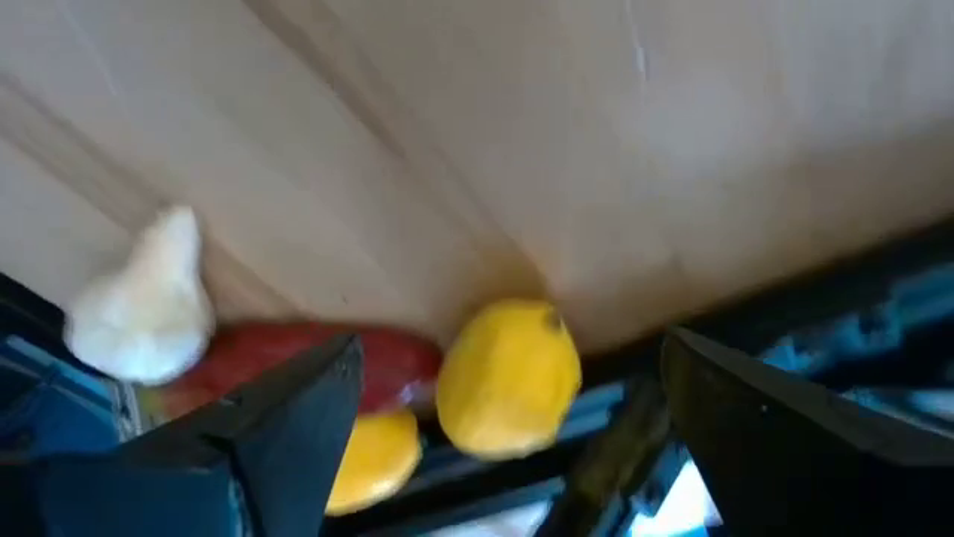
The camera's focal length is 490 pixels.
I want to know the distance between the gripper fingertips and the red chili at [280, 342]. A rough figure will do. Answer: 13 centimeters.
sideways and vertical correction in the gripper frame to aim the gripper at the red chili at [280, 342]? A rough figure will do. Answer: Left: 9 centimeters; down: 4 centimeters.
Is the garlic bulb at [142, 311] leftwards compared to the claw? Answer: Yes.
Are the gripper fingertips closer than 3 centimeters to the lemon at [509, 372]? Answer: No.
